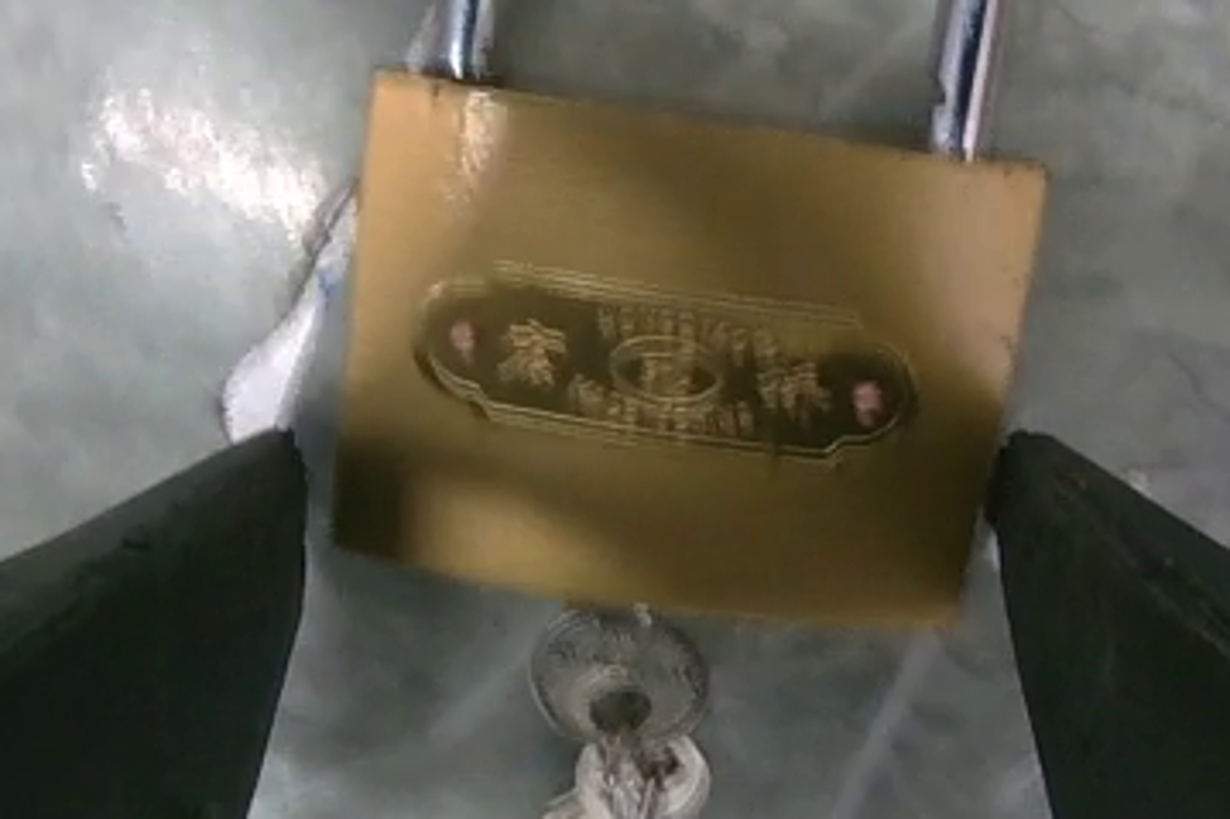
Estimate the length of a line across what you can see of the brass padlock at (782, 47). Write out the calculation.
Physical span ≈ 5.7 cm
Endpoints: (441, 18), (990, 65)
Apparent span = sqrt((990 - 441)^2 + (65 - 18)^2) = 551 px
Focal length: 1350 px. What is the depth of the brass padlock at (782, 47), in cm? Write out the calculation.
Distance from the camera = focal length * physical span / apparent span = 1350 * 5.7 / 551 = 14.0 cm
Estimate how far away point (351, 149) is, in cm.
14.4
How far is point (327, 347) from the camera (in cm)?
14.9
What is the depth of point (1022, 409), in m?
0.150
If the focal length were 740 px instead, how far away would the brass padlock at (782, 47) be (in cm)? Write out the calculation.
Distance from the camera = focal length * physical span / apparent span = 740 * 5.7 / 551 = 7.7 cm
